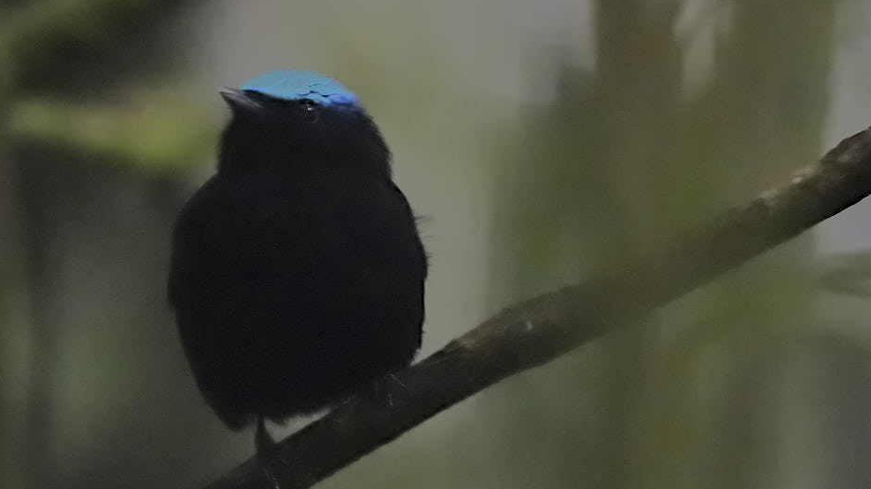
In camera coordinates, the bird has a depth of 8.6 inches.
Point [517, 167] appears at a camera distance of 10.3 inches.
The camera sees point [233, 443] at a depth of 10.8 inches.
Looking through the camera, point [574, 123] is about 9.8 inches away.
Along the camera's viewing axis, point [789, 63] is 9.7 inches out.
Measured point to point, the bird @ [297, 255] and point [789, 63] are 4.1 inches apart.
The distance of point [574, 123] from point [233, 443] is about 3.9 inches.
